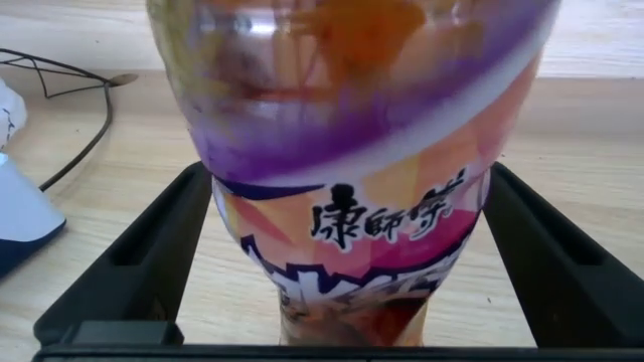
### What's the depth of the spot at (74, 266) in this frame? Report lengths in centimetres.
The spot at (74, 266) sits 22.3 cm from the camera.

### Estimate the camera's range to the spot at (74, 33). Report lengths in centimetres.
The spot at (74, 33) is at a depth of 50.3 cm.

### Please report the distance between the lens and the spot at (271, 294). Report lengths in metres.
The camera sees the spot at (271, 294) at a depth of 0.195 m.

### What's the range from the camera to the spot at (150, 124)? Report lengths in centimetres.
In this image, the depth of the spot at (150, 124) is roughly 37.4 cm.

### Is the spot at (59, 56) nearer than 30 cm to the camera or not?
no

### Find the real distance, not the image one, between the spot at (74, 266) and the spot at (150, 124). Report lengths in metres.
The segment joining the spot at (74, 266) and the spot at (150, 124) has a length of 0.197 m.

